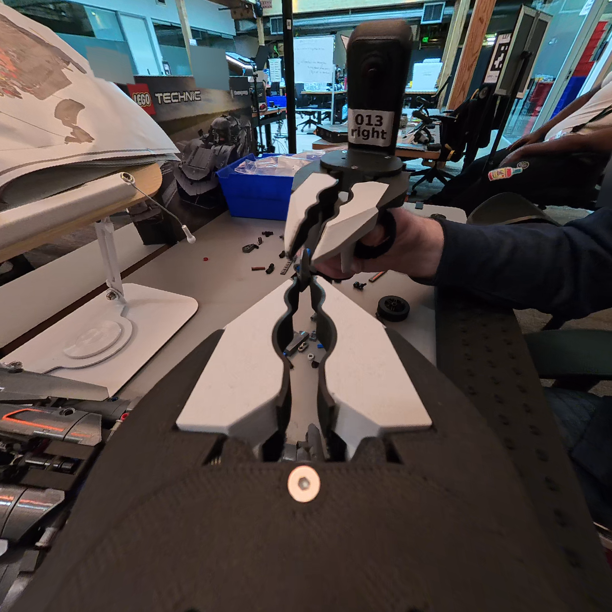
How far off is pixel 66,427 from whoever took this picture? Answer: roughly 17.6 cm
camera to pixel 172,257 longer than camera to pixel 602,63? True or false? Answer: false
farther from camera: pixel 330,229 or pixel 416,9? Answer: pixel 416,9
Pixel 205,363 closer than pixel 498,502? True or false? Answer: false
Pixel 205,363 to pixel 602,63, how far? Answer: roughly 473.1 cm
